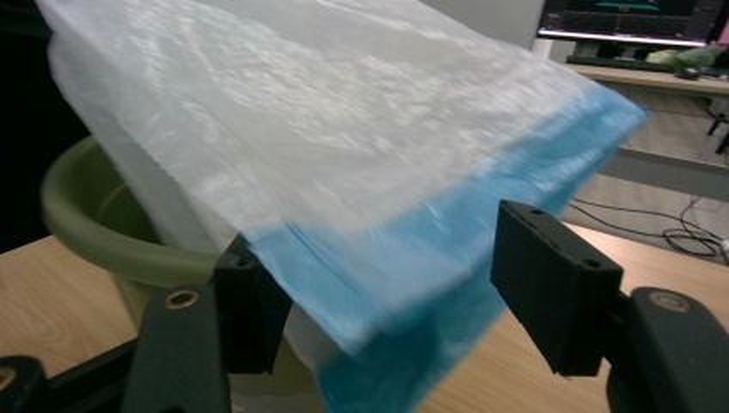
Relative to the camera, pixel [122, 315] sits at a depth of 34.6 centimetres.
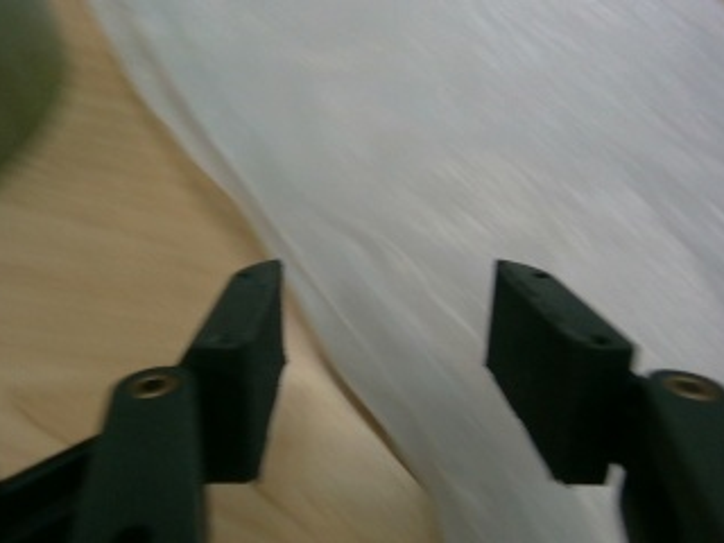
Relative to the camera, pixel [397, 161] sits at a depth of 16.6 centimetres.
